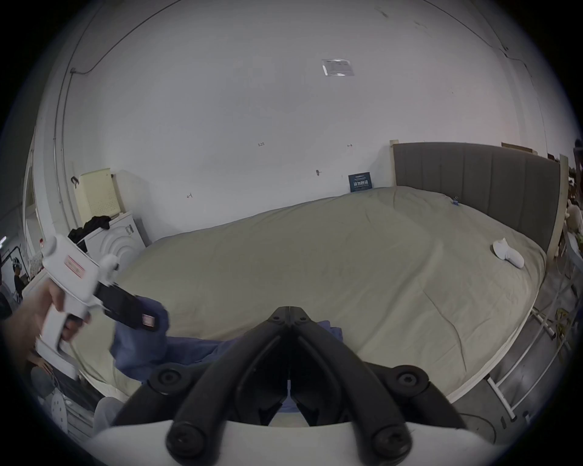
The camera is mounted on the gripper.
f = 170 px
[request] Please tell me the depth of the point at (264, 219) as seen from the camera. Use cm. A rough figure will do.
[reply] 100
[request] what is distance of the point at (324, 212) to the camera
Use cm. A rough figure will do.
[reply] 87
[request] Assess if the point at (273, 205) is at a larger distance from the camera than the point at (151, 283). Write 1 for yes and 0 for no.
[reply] 1
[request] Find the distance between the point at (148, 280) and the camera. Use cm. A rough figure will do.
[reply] 59
